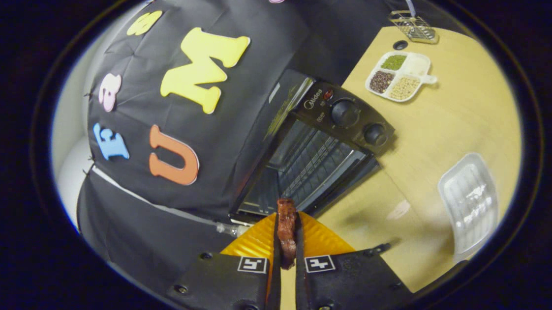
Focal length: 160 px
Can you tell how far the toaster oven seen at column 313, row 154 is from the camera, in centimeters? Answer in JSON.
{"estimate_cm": 38.9}
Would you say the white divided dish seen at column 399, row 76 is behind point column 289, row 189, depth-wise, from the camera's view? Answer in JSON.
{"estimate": false}
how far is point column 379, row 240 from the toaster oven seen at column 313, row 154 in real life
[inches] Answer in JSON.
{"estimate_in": 11.0}
